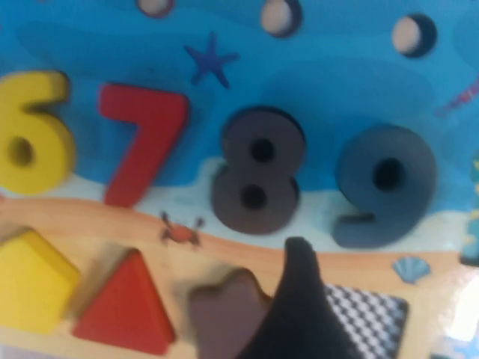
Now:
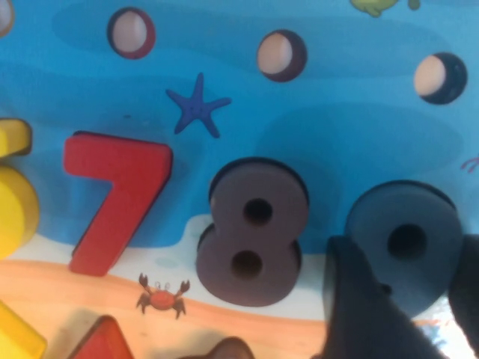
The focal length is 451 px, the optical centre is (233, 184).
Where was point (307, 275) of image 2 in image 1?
[305, 209]
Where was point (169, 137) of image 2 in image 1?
[186, 87]
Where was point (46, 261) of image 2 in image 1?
[80, 199]
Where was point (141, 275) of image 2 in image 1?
[163, 212]
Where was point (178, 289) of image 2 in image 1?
[194, 224]
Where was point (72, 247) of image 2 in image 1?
[103, 185]
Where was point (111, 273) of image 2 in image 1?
[137, 210]
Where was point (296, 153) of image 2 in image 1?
[295, 101]
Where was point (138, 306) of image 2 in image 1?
[160, 239]
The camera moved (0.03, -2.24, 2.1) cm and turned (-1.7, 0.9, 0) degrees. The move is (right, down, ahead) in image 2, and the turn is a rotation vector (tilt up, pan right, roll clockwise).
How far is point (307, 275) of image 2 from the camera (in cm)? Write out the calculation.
Match in image 1: (305, 209)
Lens distortion: small
With the camera's turn undone = (305, 209) rotated by (1.7, -0.9, 0) degrees = (298, 196)
Shift in y = 196 − 275 = -79 px
Pixels from centre = 196 − 184 = 12 px
Depth = (focal length × move down − pixels from centre × move ahead) ÷ shift = (451 × (-2.24) − 12 × 2.1) ÷ (-79) = (-1010.24 − 25.2) ÷ (-79) = -1035.44 ÷ (-79) = 13.1 cm
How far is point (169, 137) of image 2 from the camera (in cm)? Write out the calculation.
Match in image 1: (186, 87)
Lens distortion: small
With the camera's turn undone = (186, 87) rotated by (1.7, -0.9, 0) degrees = (178, 73)
Shift in y = 73 − 137 = -64 px
Pixels from centre = 73 − 184 = -111 px
Depth = (focal length × move down − pixels from centre × move ahead) ÷ shift = (451 × (-2.24) − (-111) × 2.1) ÷ (-64) = (-1010.24 − (-233.1)) ÷ (-64) = -777.14 ÷ (-64) = 12.1 cm
